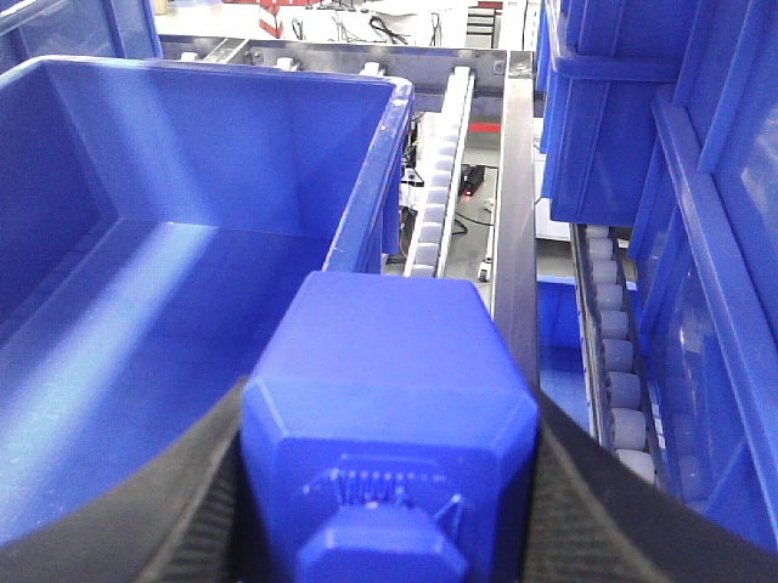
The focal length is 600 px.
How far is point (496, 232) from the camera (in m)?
0.58
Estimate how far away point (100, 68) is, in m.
0.53
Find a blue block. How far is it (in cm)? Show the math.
Location: (390, 409)
Endpoints: (243, 428), (535, 428)
Size in pixels = 535 - 243 = 292 px
True size: about 4.2 cm
Depth = focal length * true size / size in pixels = 600 * 4.2 / 292 = 8.6 cm
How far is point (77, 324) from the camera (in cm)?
51.0
